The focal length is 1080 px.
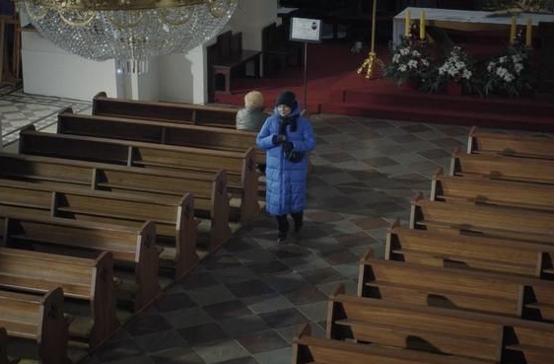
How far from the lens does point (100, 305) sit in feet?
25.1

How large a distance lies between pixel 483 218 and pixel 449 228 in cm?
29

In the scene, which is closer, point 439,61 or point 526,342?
point 526,342

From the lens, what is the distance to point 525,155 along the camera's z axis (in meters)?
10.2

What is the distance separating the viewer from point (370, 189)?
11192 millimetres

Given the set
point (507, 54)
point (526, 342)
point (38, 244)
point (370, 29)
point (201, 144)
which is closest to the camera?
point (526, 342)

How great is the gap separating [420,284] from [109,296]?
2223 millimetres

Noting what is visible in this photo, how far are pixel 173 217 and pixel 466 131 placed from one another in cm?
559

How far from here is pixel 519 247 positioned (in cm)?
780

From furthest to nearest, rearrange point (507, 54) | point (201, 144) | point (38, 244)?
1. point (507, 54)
2. point (201, 144)
3. point (38, 244)

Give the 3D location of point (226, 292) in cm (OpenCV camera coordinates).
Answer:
(-41, 90, 881)

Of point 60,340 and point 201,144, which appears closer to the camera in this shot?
point 60,340

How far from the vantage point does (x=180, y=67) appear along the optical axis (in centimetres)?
1458

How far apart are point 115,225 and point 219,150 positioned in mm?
2659

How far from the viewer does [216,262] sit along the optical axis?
9.39 m

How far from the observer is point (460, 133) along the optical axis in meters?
13.3

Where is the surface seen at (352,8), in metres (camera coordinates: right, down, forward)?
(1.30, -2.99, 18.61)

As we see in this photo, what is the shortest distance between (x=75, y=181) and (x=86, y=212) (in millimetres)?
979

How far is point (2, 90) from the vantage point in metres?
15.0

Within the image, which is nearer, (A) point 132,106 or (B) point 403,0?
(A) point 132,106

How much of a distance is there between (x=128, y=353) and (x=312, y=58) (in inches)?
386

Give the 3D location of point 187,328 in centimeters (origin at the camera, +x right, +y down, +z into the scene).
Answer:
(-67, 111, 817)

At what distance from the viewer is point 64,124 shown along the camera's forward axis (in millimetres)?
11314
